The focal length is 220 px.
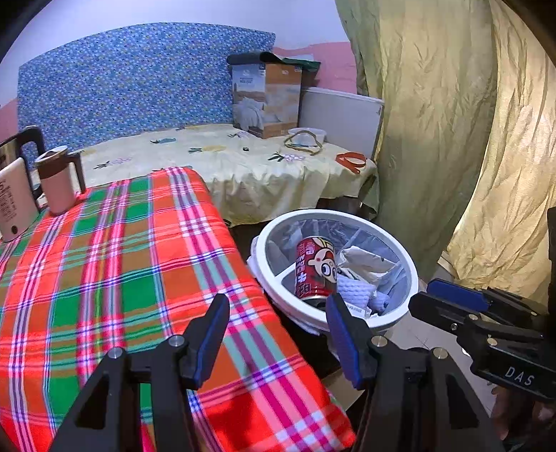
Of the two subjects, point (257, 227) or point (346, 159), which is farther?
point (346, 159)

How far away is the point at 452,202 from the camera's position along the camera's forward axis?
71.3cm

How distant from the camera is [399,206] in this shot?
3.052 ft

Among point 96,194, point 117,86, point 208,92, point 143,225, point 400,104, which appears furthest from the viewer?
point 208,92

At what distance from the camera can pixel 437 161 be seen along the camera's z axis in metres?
0.72

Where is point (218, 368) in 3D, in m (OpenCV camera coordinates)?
(-0.050, 0.117, 0.150)

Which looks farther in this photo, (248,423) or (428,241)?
(428,241)

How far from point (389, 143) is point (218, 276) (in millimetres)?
1032

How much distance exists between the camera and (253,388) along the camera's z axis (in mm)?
140

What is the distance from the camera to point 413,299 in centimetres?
11.9

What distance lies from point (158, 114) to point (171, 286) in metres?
1.41

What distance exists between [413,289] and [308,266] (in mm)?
151

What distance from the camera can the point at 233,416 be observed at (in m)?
0.12

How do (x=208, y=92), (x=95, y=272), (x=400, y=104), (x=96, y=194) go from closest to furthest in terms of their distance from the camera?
(x=95, y=272) → (x=96, y=194) → (x=400, y=104) → (x=208, y=92)

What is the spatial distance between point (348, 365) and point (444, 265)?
1.15m

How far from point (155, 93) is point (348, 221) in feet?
4.65

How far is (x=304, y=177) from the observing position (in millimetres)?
824

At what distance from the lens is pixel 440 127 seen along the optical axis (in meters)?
0.68

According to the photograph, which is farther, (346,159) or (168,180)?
(346,159)

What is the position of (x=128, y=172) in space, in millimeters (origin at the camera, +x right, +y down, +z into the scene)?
(-561, -215, 678)

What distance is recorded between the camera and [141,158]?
0.81m

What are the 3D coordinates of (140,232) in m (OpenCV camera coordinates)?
(-0.204, 0.006, 0.282)

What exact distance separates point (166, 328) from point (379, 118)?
3.880ft
